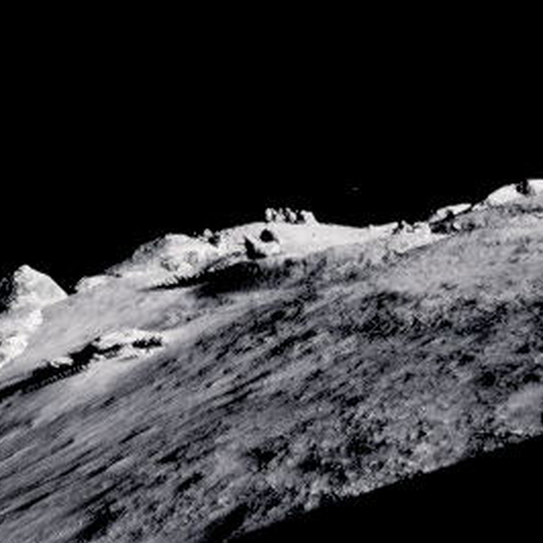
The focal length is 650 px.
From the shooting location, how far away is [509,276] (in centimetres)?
2333

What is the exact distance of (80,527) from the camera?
8.09 meters

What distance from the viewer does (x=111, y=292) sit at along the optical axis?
8165 cm

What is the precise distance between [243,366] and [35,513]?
482 inches

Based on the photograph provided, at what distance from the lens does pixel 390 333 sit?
719 inches

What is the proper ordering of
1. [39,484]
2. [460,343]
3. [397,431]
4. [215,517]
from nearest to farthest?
1. [215,517]
2. [397,431]
3. [460,343]
4. [39,484]

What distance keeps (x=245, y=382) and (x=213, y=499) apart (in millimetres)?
10941

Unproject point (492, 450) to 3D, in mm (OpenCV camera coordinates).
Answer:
(1981, 1607, 5524)

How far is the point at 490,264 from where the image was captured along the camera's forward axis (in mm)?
29207

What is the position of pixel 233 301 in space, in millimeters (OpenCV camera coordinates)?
(-3246, 3040, 61287)

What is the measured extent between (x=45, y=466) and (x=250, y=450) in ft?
29.5

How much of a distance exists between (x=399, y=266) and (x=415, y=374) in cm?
2820

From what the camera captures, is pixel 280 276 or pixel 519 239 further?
pixel 280 276

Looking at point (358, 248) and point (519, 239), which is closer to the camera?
point (519, 239)

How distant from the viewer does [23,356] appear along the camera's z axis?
6045 cm

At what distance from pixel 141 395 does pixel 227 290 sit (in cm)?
4302

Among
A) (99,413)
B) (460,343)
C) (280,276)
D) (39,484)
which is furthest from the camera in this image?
(280,276)

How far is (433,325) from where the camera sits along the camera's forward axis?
17.0 m

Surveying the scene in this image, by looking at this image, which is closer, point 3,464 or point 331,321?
point 3,464

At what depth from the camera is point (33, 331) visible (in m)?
70.1

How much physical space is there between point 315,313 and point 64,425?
11.6 meters

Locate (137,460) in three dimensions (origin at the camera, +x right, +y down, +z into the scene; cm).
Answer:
(-234, 342, 1172)

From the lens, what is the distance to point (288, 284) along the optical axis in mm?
59701
